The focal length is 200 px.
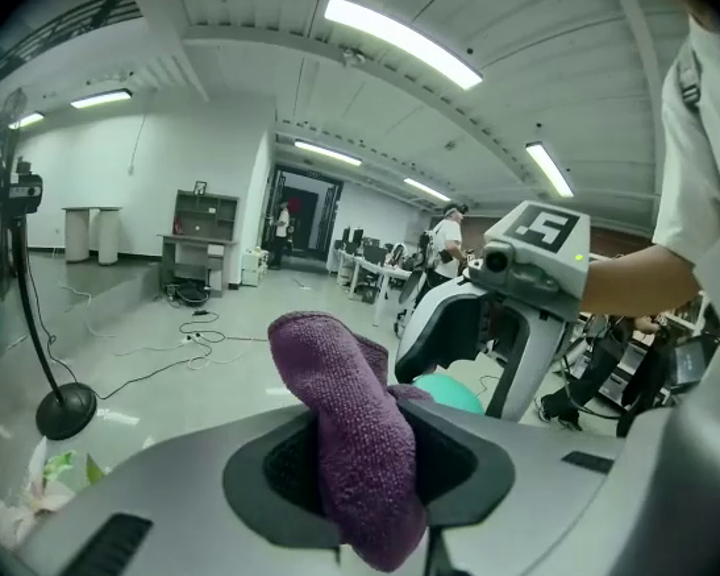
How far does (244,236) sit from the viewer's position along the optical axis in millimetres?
2724

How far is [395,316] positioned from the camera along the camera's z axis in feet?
10.717

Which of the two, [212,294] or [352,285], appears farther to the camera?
[352,285]

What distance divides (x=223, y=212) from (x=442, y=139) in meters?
3.355

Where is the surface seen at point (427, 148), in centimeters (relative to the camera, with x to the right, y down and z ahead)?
(113.0, -241.5, 296.3)

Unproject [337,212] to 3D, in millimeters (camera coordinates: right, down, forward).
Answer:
(-571, -1914, 4921)

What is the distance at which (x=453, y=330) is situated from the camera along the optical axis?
0.542ft

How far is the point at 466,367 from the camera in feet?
6.619

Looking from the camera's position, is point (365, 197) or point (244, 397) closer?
point (244, 397)

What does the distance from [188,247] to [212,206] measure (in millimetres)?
643

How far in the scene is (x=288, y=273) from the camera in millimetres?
4493

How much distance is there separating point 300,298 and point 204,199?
1.983 metres

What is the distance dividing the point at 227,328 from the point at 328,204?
4.169 meters

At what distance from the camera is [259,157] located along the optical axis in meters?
2.561

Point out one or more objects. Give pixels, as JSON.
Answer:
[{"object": "cloth", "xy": [356, 450]}]

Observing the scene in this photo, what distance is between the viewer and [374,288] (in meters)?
3.843

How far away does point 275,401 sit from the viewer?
107.3cm

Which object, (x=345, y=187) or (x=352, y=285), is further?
(x=345, y=187)
